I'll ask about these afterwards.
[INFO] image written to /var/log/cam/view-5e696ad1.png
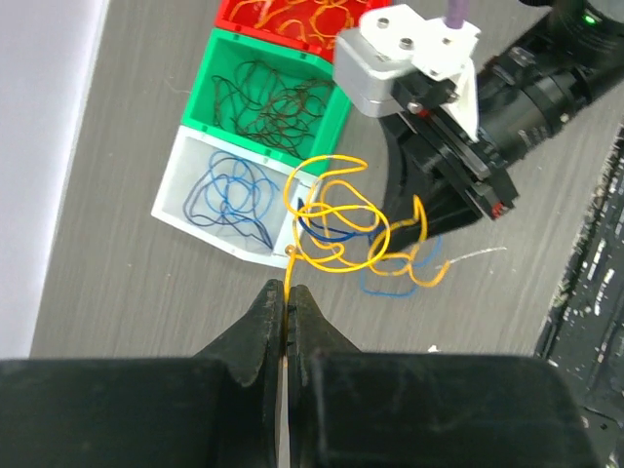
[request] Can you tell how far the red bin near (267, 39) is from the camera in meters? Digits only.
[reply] 0.478
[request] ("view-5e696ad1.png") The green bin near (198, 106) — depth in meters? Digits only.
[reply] 0.512
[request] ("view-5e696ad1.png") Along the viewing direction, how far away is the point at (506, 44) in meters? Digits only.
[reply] 0.481
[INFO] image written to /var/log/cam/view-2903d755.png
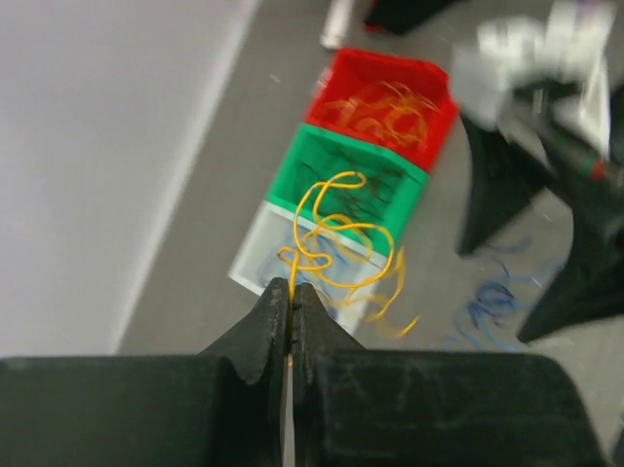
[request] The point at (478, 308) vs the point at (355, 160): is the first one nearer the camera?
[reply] yes
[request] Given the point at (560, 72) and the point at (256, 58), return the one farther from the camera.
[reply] point at (256, 58)
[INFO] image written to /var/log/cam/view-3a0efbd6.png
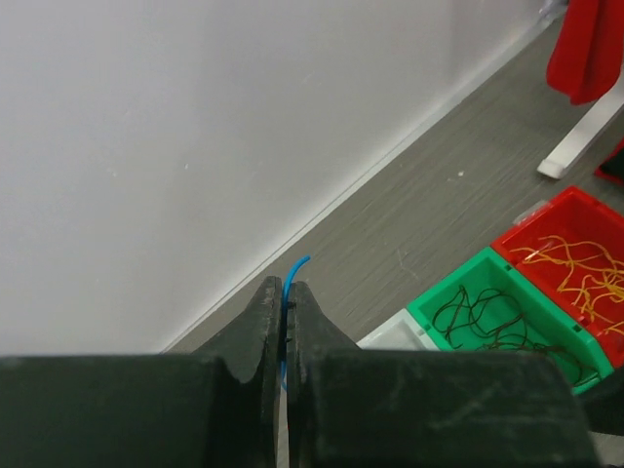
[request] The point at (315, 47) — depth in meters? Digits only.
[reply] 0.545
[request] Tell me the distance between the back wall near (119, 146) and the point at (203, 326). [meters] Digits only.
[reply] 0.331
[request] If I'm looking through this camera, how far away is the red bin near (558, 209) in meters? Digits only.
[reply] 0.506
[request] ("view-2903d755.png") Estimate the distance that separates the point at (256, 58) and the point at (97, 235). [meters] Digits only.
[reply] 0.419
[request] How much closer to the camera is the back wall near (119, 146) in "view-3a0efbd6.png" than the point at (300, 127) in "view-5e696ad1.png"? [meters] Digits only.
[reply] 0.073
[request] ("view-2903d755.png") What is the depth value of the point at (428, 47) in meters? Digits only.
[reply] 0.627
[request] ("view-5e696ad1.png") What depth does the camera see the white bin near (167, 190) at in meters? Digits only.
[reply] 0.521
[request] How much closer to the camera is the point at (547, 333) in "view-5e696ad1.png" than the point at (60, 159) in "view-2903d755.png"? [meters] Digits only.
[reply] 0.119
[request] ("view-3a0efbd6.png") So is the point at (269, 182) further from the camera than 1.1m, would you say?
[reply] no
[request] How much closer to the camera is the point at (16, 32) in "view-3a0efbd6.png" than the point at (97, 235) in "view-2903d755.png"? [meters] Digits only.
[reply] 0.314
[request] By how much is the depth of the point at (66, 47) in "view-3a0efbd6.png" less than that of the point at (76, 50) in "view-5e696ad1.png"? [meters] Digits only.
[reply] 0.239
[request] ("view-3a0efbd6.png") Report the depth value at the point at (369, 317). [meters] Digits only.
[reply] 0.590
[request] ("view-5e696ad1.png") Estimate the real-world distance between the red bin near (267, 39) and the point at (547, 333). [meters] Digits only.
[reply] 0.454
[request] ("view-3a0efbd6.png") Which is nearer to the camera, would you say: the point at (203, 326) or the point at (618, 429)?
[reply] point at (618, 429)
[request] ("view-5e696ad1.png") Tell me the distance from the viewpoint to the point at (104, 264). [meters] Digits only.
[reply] 0.644
